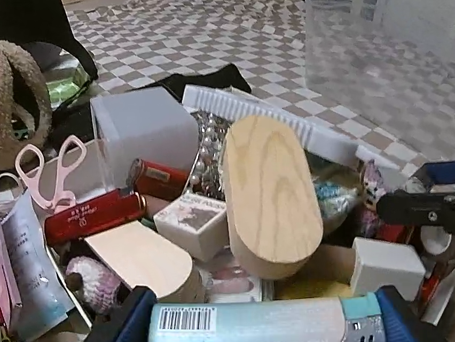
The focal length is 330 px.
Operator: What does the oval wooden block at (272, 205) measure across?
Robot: Approximately 46 mm.
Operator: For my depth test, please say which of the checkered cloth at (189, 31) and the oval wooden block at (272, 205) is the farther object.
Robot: The checkered cloth.
